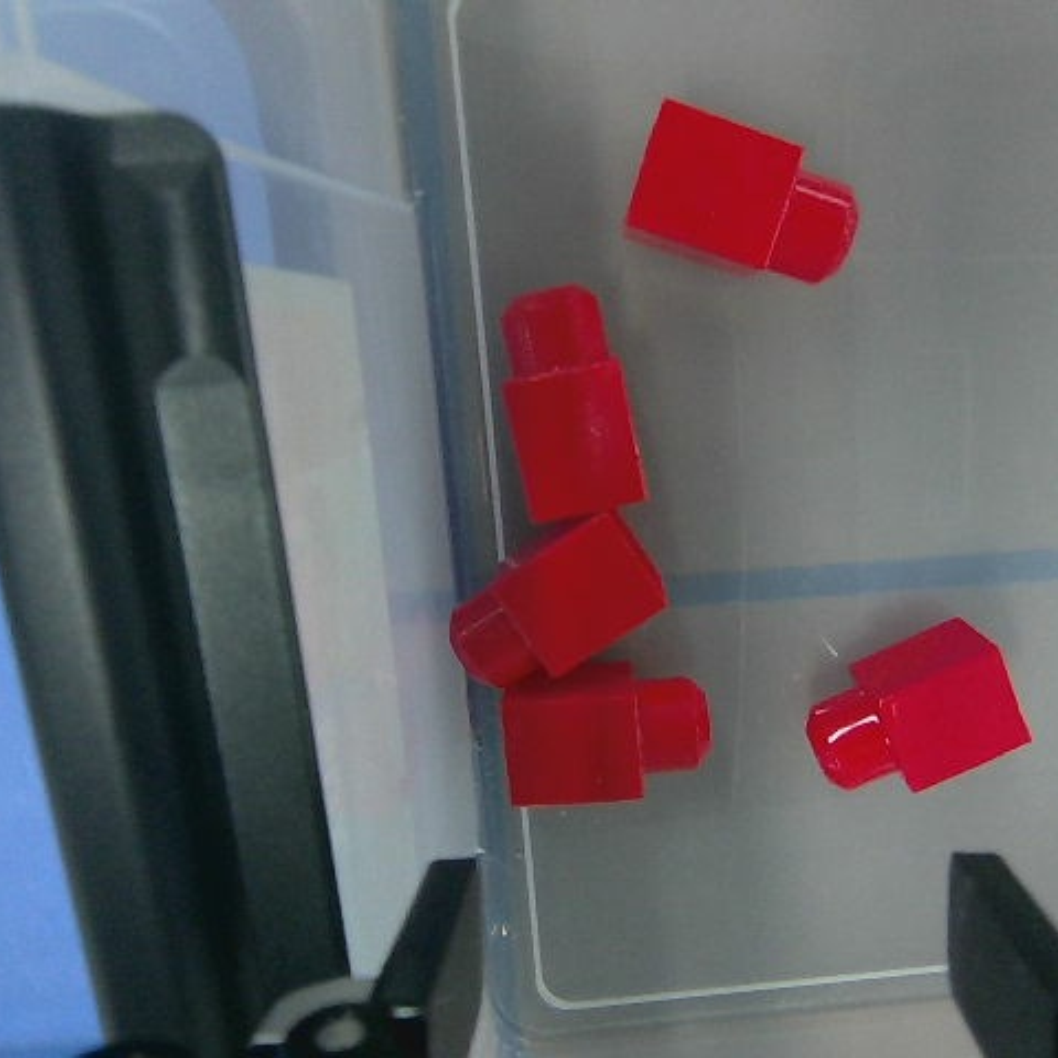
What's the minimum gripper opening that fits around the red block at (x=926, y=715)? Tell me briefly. 41 mm, roughly.
